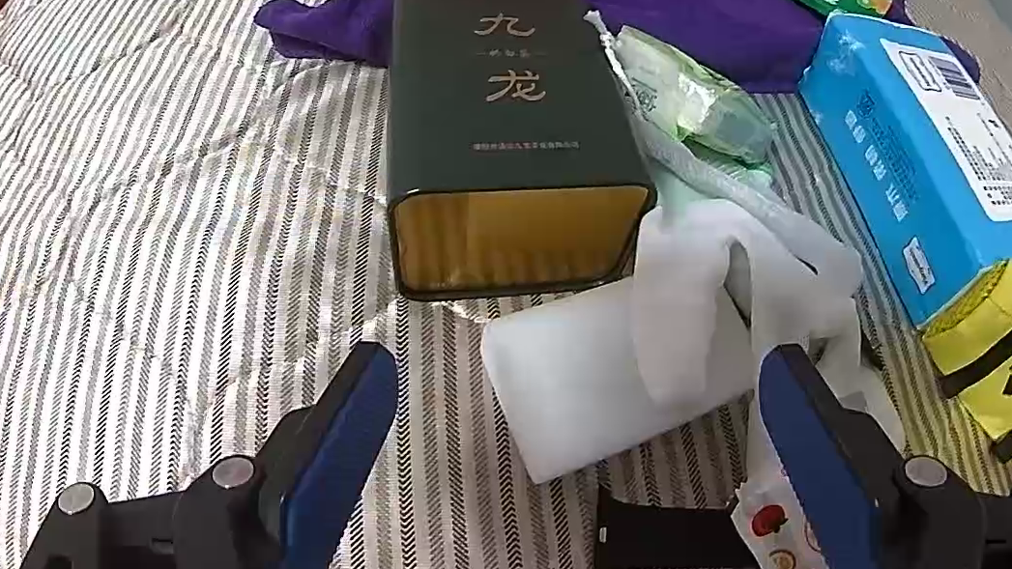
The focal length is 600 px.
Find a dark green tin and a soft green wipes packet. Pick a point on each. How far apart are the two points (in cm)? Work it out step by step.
Dark green tin: pixel (502, 105), depth ≈ 18.0 cm
Soft green wipes packet: pixel (705, 100), depth ≈ 21.0 cm
Gap in the image plane ≈ 7.0 cm
Depth gap = 21.0 - 18.0 = 3.0 cm
Distance = √(gap in the image plane² + depth gap²) = √(7.0² + 3.0²) = 7.6 cm
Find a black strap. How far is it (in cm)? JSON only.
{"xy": [666, 530], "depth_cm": 17.0}
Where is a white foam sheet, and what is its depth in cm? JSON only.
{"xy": [589, 376], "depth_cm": 16.3}
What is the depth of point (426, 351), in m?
0.19
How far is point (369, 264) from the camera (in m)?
0.21
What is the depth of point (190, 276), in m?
0.19
